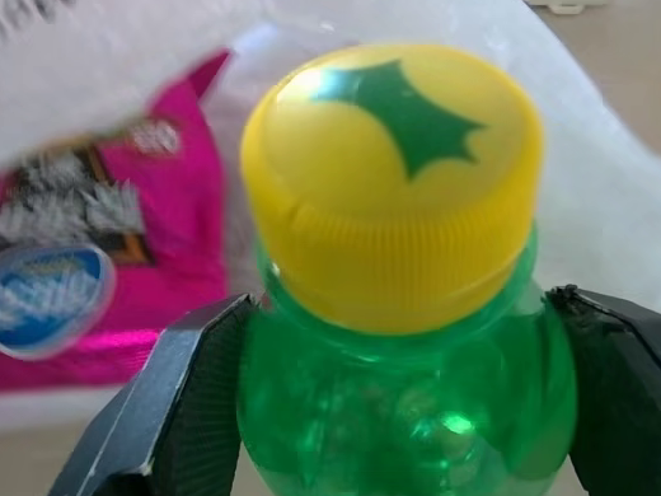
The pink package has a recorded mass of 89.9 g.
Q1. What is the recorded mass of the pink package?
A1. 89.9 g

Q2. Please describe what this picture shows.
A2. A green bottle with a yellow cap is positioned between the dark jaws of a gripper, with a bright pink package lying on a pale surface behind it.

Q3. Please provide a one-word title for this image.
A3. Bottle

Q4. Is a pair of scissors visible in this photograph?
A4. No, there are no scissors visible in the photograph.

Q5. Ranking the point at column 266, row 401 and the yellow cap at column 389, row 179 by distance from the camera, which comes out farther?
A5. the point at column 266, row 401

